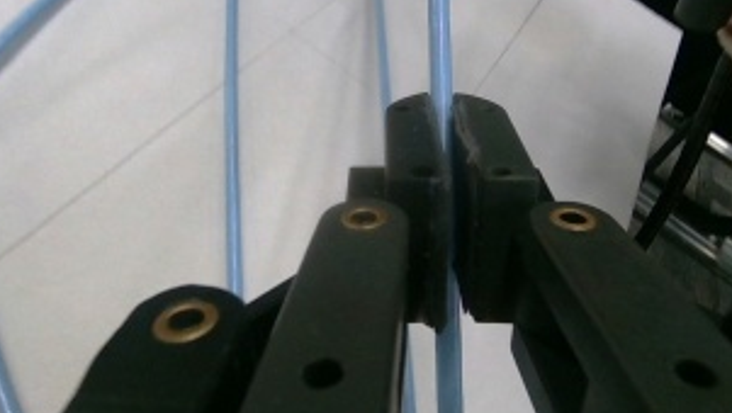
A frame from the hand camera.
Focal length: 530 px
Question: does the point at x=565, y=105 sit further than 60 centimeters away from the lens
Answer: No

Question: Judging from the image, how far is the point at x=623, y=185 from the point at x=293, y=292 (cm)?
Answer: They're about 26.9 centimeters apart.

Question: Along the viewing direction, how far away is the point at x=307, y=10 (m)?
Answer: 0.273 meters or so.

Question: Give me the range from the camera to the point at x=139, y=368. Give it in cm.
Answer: Looks like 5.8 centimeters.

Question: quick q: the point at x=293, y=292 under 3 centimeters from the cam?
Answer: No

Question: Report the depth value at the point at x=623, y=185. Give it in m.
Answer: Depth: 0.286 meters.

